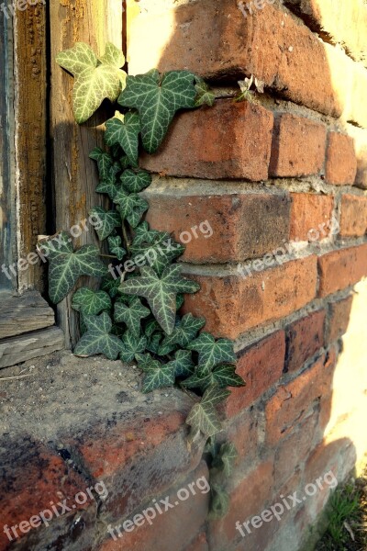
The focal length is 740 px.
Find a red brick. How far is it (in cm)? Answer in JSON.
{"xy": [224, 219], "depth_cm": 74.6}
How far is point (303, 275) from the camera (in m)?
0.898
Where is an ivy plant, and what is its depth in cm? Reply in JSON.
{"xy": [142, 253], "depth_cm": 78.8}
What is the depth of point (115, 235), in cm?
81.3
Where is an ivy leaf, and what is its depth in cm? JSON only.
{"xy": [158, 101], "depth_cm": 74.8}
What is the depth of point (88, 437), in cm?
67.8
